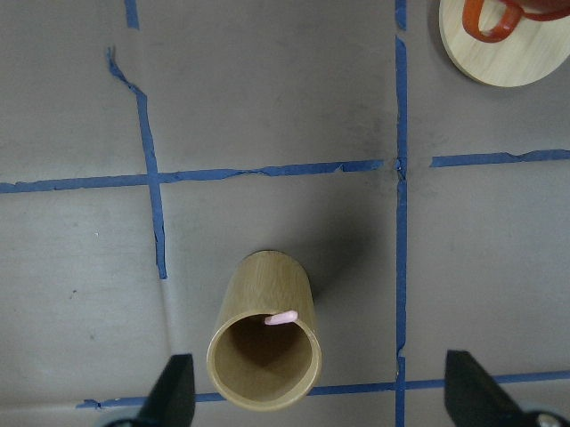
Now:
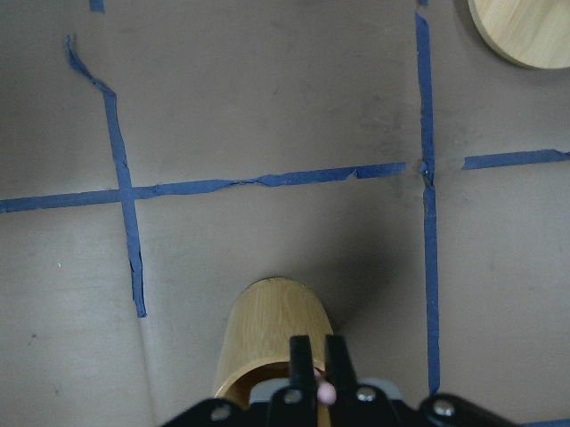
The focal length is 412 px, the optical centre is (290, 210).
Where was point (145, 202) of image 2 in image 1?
[168, 185]
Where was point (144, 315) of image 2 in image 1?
[165, 277]
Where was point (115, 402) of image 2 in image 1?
[139, 347]
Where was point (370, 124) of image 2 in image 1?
[354, 127]
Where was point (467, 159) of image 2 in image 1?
[434, 159]
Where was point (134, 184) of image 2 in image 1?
[159, 170]
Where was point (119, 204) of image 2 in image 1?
[147, 186]
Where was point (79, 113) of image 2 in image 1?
[116, 111]
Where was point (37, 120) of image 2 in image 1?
[82, 115]
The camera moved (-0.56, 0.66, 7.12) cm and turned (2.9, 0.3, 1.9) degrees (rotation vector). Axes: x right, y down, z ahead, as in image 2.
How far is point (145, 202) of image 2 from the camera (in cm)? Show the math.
Match in image 1: (168, 185)
Lens distortion: small
Without the rotation = (168, 185) rotated by (-2.9, -0.3, -1.9) degrees = (165, 210)
Shift in x = 165 - 145 = 20 px
Pixels from centre = 165 - 290 = -125 px
Depth = (focal length * move right - pixels from centre * move ahead) / shift = (412 * (-0.56) - (-125) * 7.12) / 20 = (-230.72 - (-890)) / 20 = 659.28 / 20 = 33.0 cm
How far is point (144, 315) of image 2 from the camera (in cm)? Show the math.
Match in image 1: (165, 277)
Lens distortion: small
Without the rotation = (165, 277) rotated by (-2.9, -0.3, -1.9) degrees = (164, 303)
Shift in x = 164 - 144 = 20 px
Pixels from centre = 164 - 290 = -126 px
Depth = (focal length * move right - pixels from centre * move ahead) / shift = (412 * (-0.56) - (-126) * 7.12) / 20 = (-230.72 - (-897.12)) / 20 = 666.4 / 20 = 33.3 cm
